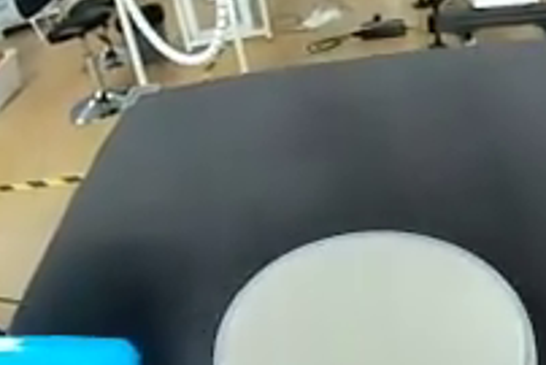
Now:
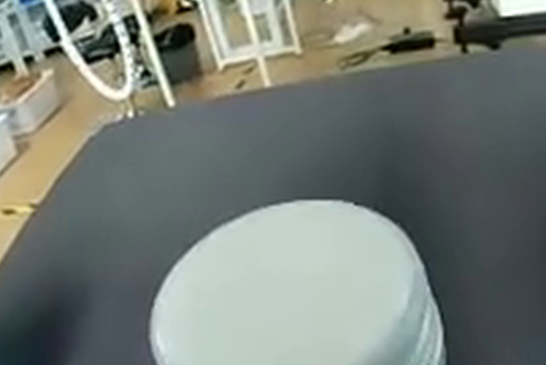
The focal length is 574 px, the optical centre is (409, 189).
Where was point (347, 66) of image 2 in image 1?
[318, 51]
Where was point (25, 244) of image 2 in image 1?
[81, 219]
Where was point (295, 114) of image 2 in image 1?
[363, 91]
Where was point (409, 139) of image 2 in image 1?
[489, 118]
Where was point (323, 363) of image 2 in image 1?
out of view
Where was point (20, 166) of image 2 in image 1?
out of view
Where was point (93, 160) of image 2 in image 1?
[140, 132]
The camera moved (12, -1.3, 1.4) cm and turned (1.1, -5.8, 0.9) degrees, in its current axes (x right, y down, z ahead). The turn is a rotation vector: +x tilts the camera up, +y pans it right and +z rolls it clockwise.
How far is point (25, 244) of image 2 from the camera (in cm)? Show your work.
In image 1: (81, 219)
Lens distortion: too large to triangulate
Depth by eye ≈ 44.2 cm
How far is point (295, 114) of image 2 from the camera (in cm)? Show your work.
In image 1: (363, 91)
Lens distortion: small
Without the rotation = (363, 91) rotated by (-1.1, 5.8, -0.9) degrees = (420, 103)
Parallax in x = 420 - 295 = 125 px
Pixels from centre = 420 - 409 = 11 px
Depth = (focal length * move right - pixels from centre * move ahead) / parallax = (574 * 12 - 11 * 1.4) / 125 = (6888 - 15.4) / 125 = 6872.6 / 125 = 55.0 cm
